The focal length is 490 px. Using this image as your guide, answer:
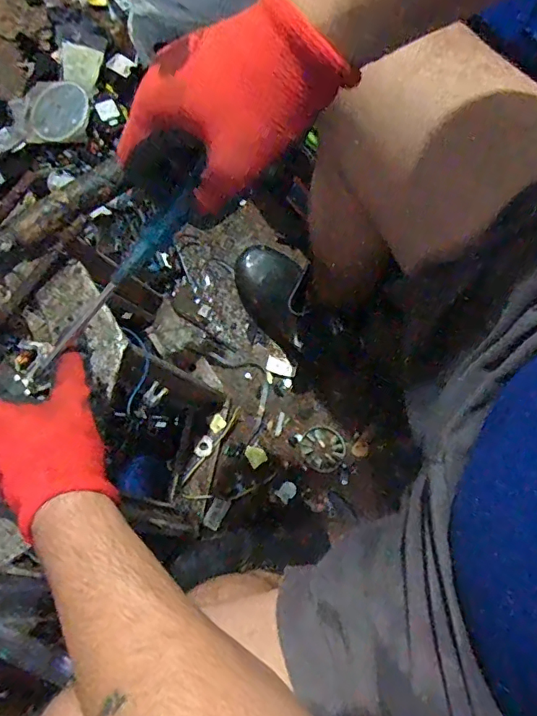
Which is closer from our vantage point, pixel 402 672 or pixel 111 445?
pixel 402 672

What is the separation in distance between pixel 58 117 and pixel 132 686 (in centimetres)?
92.3

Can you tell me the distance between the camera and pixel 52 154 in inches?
34.68

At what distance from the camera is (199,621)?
0.260 m

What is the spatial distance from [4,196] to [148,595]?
33.19 inches

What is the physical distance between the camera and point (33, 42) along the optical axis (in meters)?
0.945

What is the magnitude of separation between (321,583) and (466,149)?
0.337 metres

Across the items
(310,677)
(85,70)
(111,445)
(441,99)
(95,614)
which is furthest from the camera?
(85,70)

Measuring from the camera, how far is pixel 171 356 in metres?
0.783

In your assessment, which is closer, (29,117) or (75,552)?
(75,552)

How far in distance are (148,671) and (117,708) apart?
20 mm

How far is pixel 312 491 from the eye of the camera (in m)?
0.762

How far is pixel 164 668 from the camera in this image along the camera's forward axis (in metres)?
0.230

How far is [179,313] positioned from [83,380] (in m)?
0.473

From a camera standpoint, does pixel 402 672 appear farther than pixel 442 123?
No

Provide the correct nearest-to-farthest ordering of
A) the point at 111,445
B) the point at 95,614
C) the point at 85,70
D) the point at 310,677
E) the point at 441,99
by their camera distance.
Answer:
1. the point at 95,614
2. the point at 310,677
3. the point at 441,99
4. the point at 111,445
5. the point at 85,70

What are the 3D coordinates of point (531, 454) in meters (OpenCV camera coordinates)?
(0.178, 0.066, 0.334)

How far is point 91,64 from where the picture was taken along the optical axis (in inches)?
34.44

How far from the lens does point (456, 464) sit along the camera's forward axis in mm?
346

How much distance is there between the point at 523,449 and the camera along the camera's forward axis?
336 mm

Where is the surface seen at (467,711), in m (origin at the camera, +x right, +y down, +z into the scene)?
(0.115, 0.204, 0.284)

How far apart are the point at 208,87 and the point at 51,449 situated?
242 millimetres

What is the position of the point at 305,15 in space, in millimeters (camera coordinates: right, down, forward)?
(17, -155, 224)
